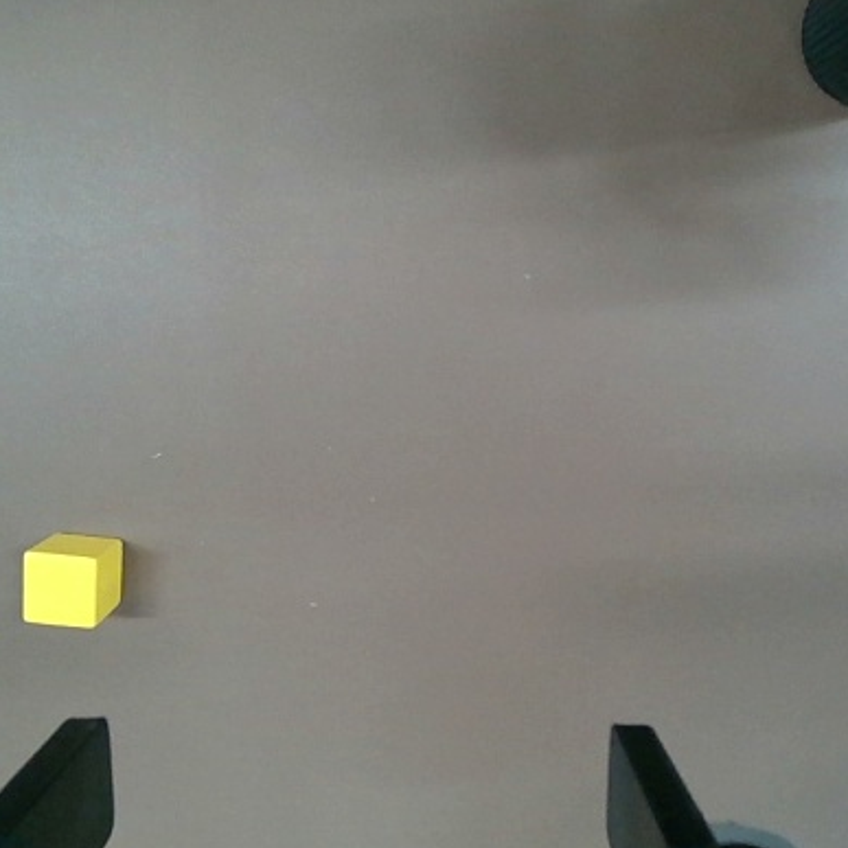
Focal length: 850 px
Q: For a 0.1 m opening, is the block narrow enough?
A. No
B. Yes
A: B
